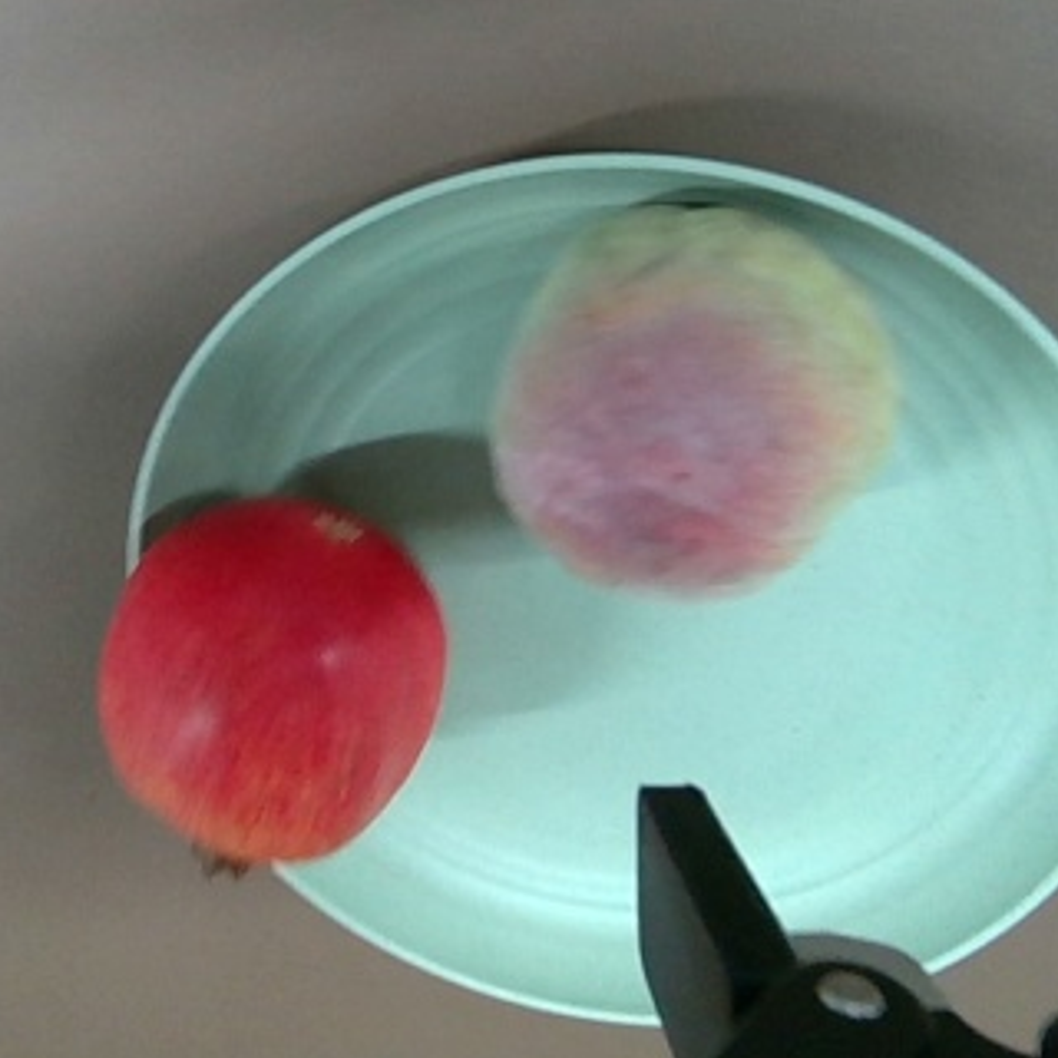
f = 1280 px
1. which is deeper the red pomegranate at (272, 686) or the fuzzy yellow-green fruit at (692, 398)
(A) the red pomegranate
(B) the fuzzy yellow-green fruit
A
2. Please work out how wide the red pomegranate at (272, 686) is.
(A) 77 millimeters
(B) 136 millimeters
A
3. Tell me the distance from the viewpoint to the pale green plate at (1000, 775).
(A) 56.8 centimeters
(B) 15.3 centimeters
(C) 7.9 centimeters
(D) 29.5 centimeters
D
